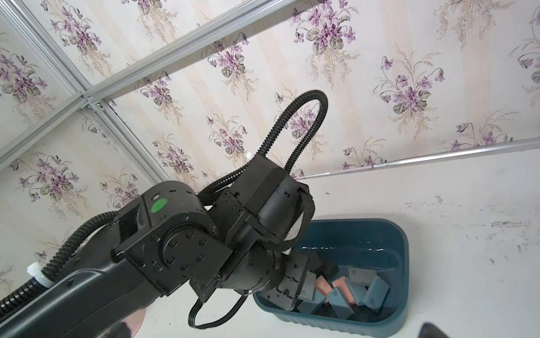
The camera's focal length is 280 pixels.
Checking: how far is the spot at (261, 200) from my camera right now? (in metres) ~0.259 metres
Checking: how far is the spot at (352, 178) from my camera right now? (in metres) ~0.655 metres
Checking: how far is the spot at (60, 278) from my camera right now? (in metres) ~0.206 metres
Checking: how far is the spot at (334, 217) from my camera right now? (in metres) ~0.597 metres
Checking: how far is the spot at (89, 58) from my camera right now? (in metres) ~0.731 metres
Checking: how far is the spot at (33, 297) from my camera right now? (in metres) ~0.199 metres
